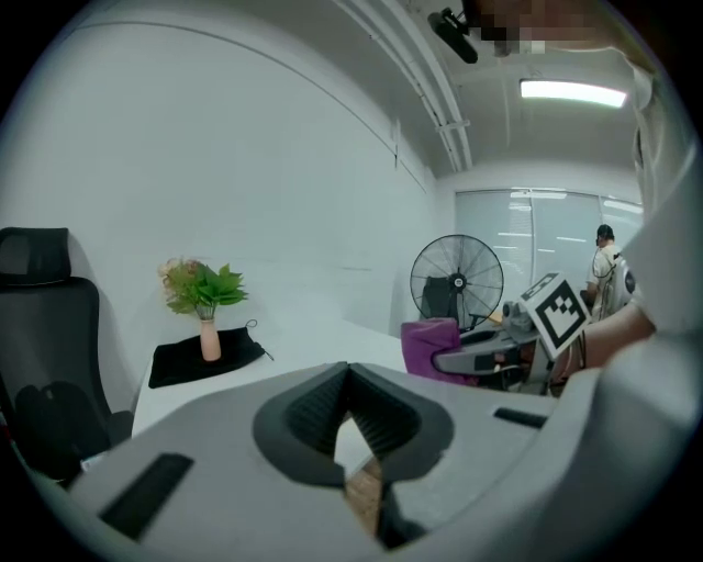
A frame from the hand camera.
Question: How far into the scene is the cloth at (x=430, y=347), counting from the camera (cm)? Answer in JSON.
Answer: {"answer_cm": 19}

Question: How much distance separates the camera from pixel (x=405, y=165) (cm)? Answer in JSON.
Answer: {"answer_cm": 147}

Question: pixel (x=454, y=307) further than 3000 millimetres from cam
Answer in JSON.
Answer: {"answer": false}

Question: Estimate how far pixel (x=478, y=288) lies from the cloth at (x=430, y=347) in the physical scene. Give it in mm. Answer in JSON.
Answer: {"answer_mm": 1349}

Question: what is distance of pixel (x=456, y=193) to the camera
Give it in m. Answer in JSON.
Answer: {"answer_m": 2.15}

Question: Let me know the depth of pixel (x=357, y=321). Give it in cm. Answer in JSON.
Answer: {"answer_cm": 112}

